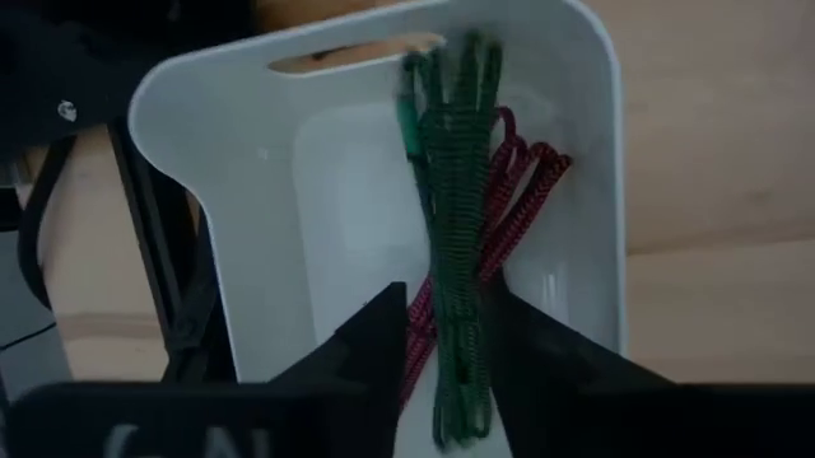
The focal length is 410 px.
| lateral correction for the white bin at pixel (255, 191) | Left. |
| depth of the white bin at pixel (255, 191) | 7.2 inches. |
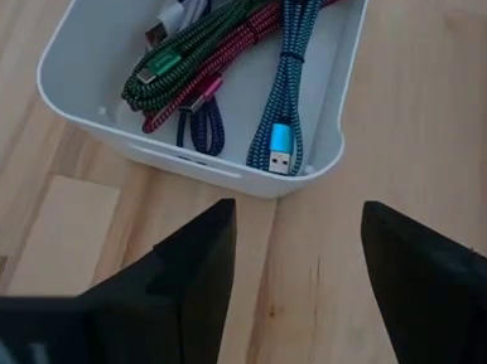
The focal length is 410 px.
| lateral correction for the white bin at pixel (91, 28) | Left. |
| depth of the white bin at pixel (91, 28) | 8.0 inches. |
